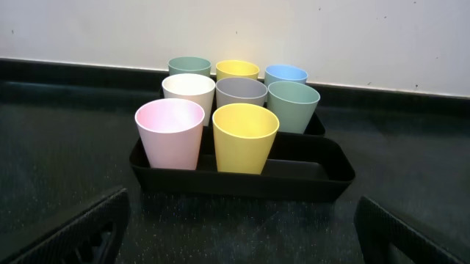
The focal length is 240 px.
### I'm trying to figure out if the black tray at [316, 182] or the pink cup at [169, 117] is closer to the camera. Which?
black tray

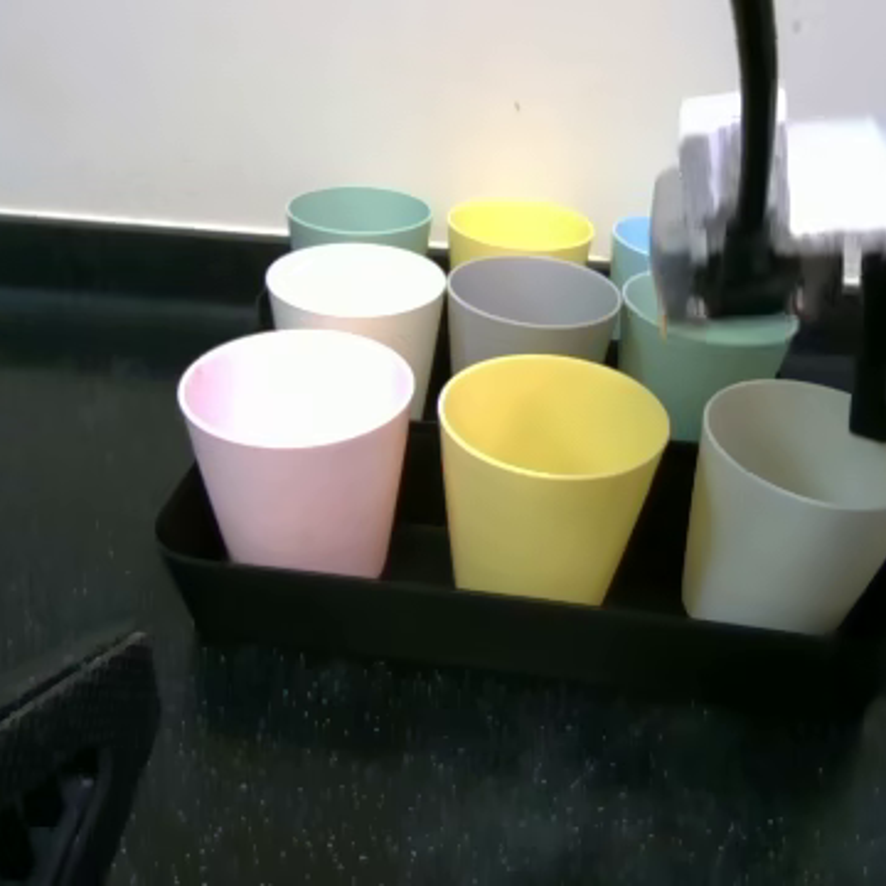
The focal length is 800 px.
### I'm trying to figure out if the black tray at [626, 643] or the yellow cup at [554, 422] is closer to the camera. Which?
black tray

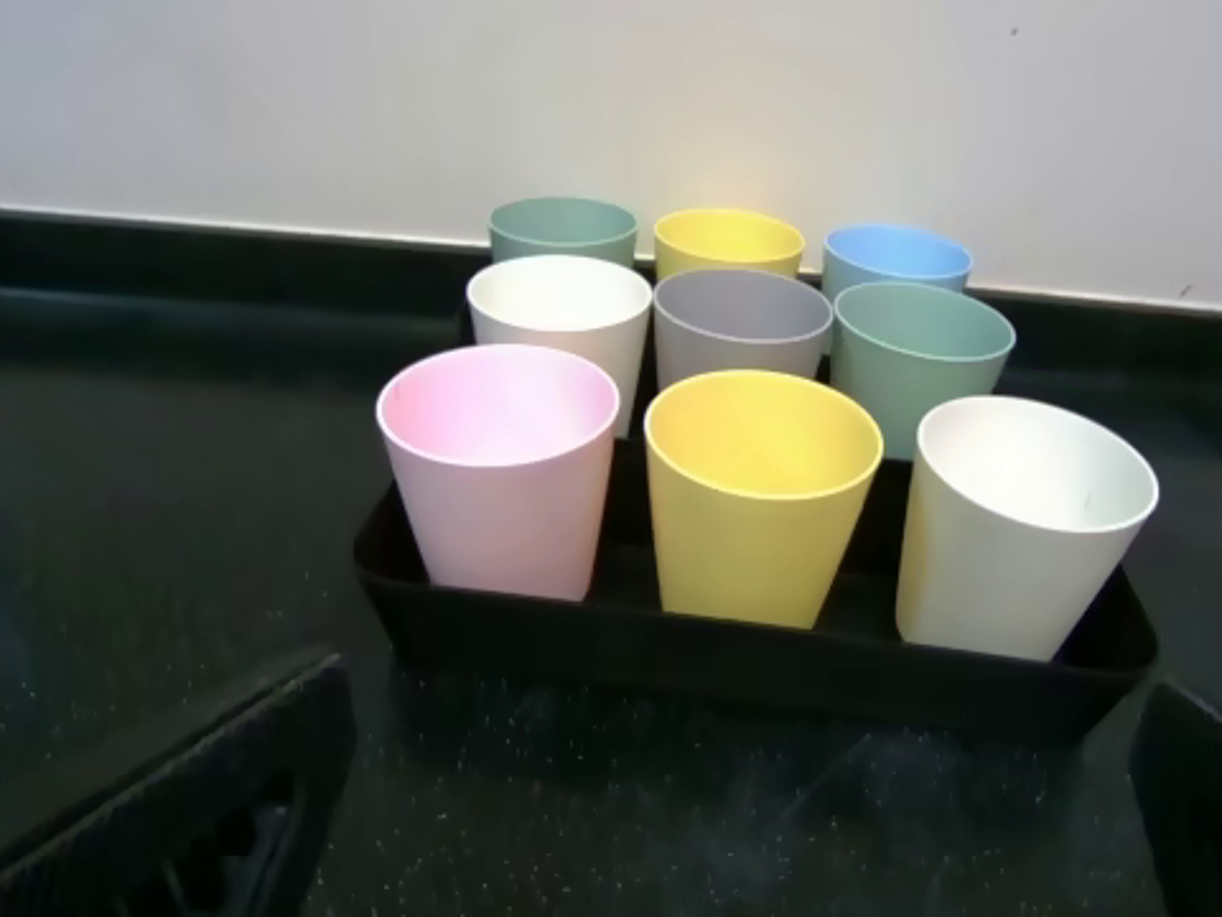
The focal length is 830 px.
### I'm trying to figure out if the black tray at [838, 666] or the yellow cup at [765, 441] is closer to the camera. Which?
black tray

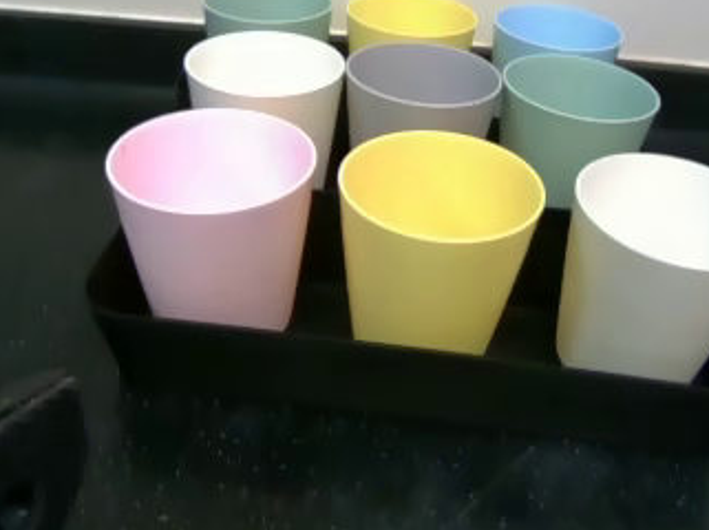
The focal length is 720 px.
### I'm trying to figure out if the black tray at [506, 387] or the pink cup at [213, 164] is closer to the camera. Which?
black tray

